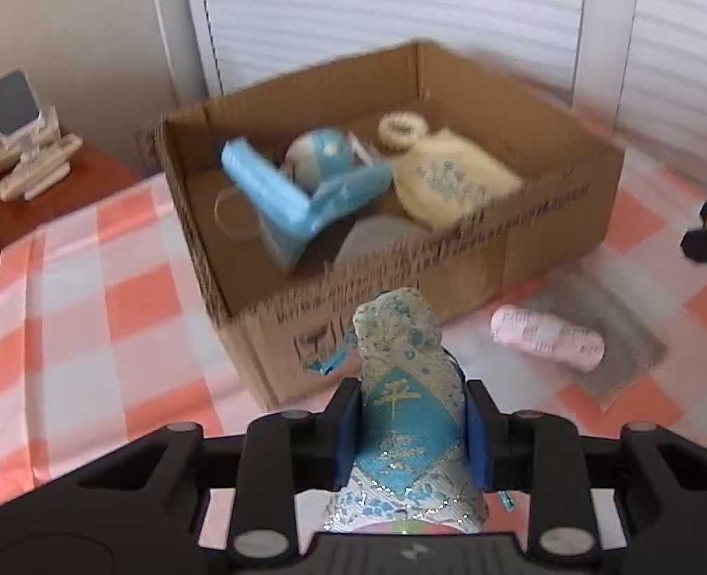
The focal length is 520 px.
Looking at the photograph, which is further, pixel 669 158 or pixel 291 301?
pixel 669 158

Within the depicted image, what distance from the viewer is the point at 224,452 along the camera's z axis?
0.318 feet

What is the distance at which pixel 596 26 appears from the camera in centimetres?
41.5

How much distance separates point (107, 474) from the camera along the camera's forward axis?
80 millimetres

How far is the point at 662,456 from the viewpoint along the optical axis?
7.7 cm

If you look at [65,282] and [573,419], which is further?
[65,282]

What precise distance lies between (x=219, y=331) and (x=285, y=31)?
0.699m

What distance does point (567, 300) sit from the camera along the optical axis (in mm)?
291

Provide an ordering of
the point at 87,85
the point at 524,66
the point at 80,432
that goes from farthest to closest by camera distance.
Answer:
the point at 87,85, the point at 524,66, the point at 80,432

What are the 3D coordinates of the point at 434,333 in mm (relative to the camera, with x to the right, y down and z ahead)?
(24, 13, 151)

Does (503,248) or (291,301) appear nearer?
(291,301)

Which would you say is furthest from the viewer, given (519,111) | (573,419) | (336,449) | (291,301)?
(519,111)

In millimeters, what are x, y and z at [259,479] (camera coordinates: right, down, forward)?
(-16, 31, 78)

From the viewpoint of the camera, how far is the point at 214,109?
1.328 feet

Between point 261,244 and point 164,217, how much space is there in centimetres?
11.8

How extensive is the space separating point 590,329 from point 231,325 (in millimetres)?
195

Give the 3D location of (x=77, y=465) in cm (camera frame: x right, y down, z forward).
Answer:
(-16.3, 10.3, 25.9)

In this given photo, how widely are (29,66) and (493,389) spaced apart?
906 millimetres

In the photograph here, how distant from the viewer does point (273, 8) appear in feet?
2.465

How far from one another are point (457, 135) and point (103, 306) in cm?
31.8

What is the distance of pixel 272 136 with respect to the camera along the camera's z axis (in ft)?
1.456

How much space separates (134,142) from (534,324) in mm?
937

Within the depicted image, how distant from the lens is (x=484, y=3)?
1.708 feet
